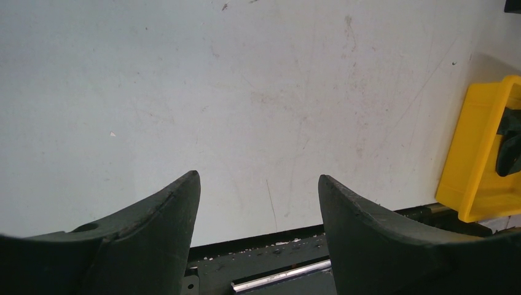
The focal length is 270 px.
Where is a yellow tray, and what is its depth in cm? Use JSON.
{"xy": [487, 200], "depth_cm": 56.6}
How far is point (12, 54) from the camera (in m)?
0.185
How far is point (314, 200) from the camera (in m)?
0.356
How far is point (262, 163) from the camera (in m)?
0.304
